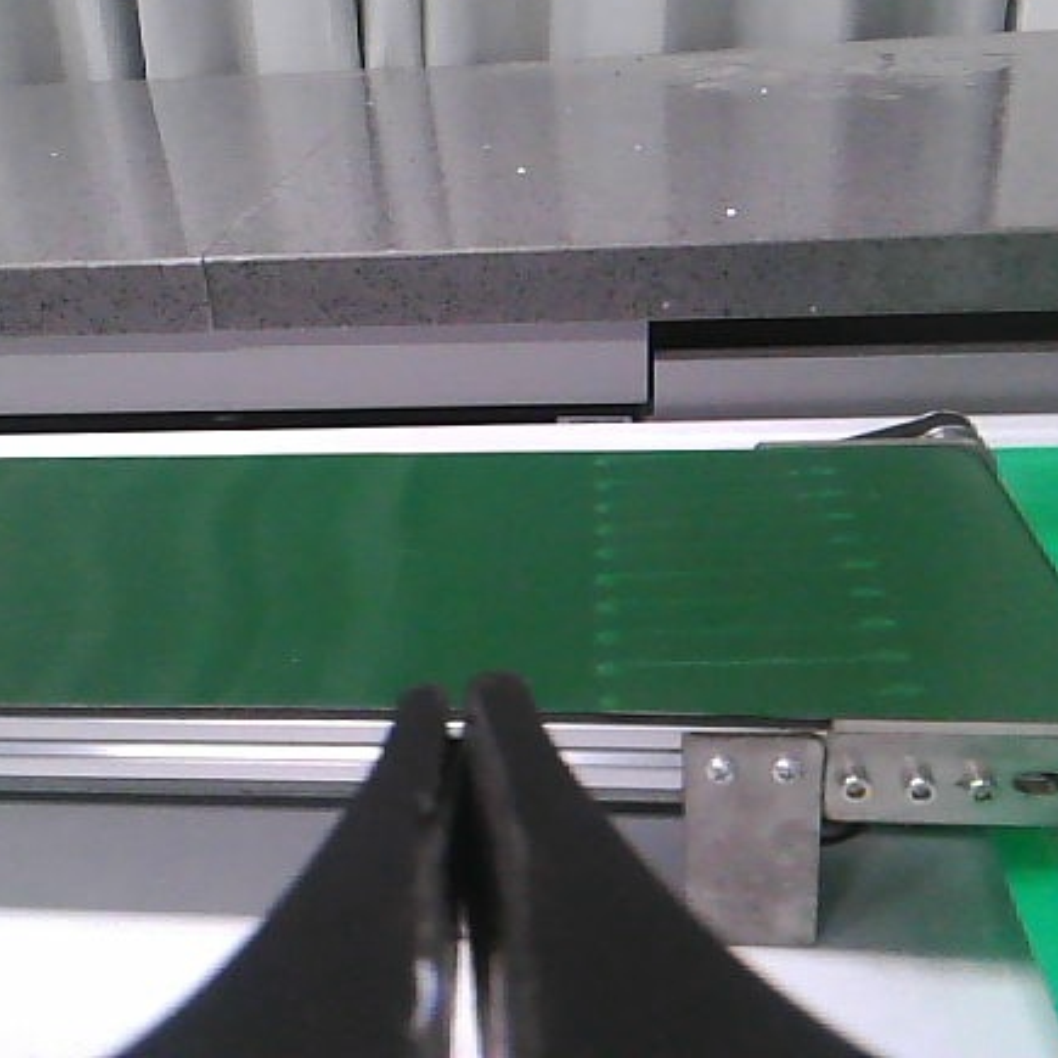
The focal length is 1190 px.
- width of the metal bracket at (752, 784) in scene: 3cm
